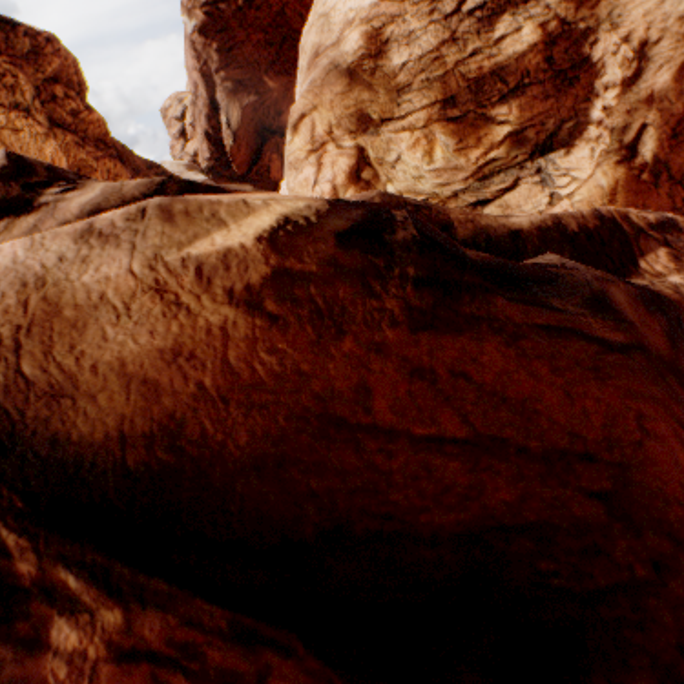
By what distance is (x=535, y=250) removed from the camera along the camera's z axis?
8.00 m

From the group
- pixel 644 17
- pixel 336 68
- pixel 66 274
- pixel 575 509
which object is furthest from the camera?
pixel 336 68

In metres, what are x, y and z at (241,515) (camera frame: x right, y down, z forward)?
(-0.63, 1.12, 3.72)

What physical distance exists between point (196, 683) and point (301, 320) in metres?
2.40

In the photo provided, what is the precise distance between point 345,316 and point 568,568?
2375 mm

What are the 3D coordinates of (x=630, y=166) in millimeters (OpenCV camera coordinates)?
(12706, -7612, 25283)

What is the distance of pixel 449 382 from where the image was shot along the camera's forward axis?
4002 millimetres

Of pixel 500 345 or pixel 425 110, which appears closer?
pixel 500 345

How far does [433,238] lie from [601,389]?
1715mm

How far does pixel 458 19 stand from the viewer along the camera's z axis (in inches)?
1084

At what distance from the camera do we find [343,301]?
407 centimetres

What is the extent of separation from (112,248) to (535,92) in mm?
26853

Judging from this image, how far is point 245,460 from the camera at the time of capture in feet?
12.4

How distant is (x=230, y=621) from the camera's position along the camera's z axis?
3.64 metres

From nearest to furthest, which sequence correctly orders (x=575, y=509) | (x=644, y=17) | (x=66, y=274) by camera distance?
(x=575, y=509)
(x=66, y=274)
(x=644, y=17)

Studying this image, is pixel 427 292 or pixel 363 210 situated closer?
pixel 427 292

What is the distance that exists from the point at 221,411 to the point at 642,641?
329 cm

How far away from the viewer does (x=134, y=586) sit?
372cm

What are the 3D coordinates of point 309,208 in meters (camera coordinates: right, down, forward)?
(-0.23, -1.00, 4.57)

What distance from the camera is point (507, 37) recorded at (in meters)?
26.8

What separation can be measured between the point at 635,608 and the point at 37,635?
3966mm

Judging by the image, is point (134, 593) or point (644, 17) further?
point (644, 17)

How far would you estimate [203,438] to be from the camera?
12.5ft
